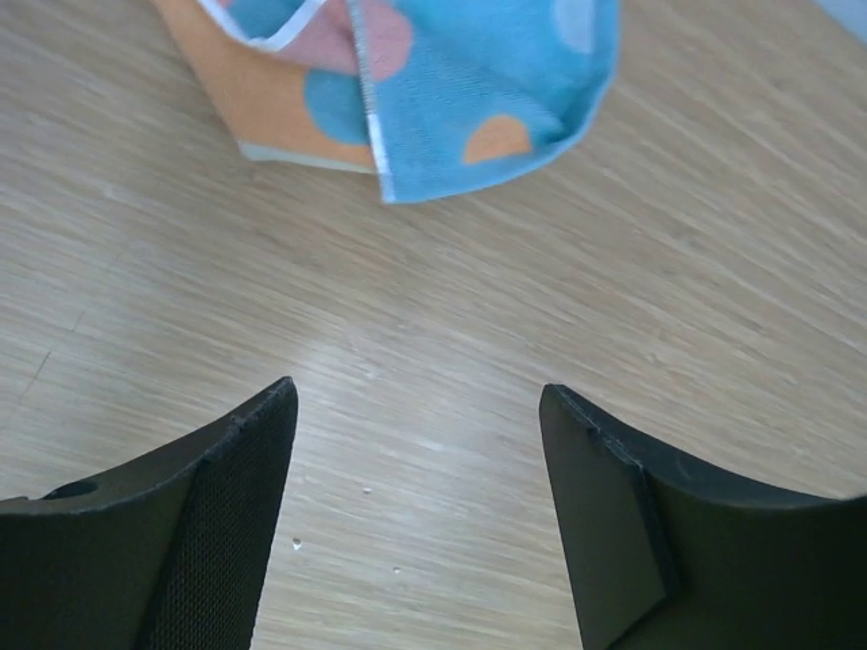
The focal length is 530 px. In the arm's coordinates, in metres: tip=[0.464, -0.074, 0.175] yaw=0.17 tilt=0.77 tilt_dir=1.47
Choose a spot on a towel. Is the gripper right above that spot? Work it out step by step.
Towel: at (447, 98)
Where the gripper would land: (353, 323)
Offset right in the image ≈ 0.045 m
Offset up in the image ≈ 0.117 m
Image right, in the arm's axes = (cos(yaw), sin(yaw)) = (cos(0.17), sin(0.17)) = (0.986, 0.169)
Image up, in the arm's axes = (-sin(yaw), cos(yaw)) = (-0.169, 0.986)
Move = offset right × image right + offset up × image up = 0.045 × (0.986, 0.169) + 0.117 × (-0.169, 0.986) = (0.025, 0.123) m
New position = tip + move = (0.464, -0.074) + (0.025, 0.123) = (0.489, 0.049) m
Length of the move = √(0.025² + 0.123²) = 0.126 m
Lined up (within 0.02 m)? 0.126 ≥ 0.02, so no
